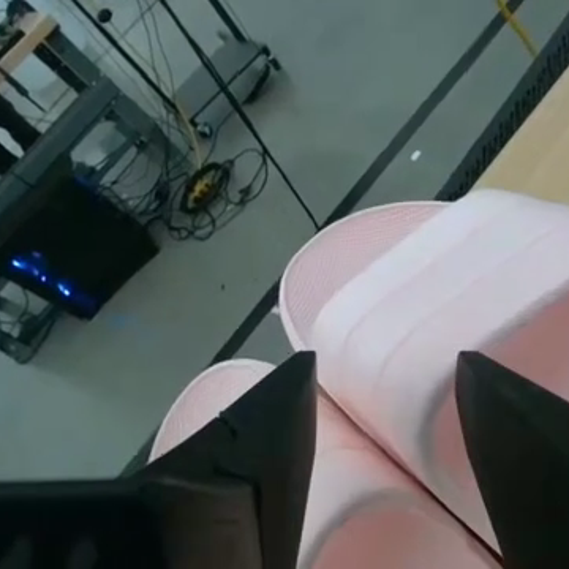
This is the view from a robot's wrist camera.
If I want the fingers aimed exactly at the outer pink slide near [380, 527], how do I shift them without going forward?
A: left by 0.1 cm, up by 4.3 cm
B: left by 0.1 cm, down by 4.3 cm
B
